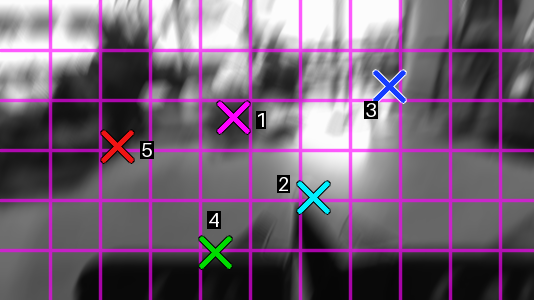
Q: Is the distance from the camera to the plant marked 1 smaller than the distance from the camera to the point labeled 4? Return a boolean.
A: false
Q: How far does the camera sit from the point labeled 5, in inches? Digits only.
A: 26.7
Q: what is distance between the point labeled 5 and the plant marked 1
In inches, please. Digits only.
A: 12.7
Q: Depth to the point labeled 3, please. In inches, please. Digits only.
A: 149.4
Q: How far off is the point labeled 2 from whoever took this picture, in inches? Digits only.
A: 3.7
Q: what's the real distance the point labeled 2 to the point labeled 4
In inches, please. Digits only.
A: 3.2
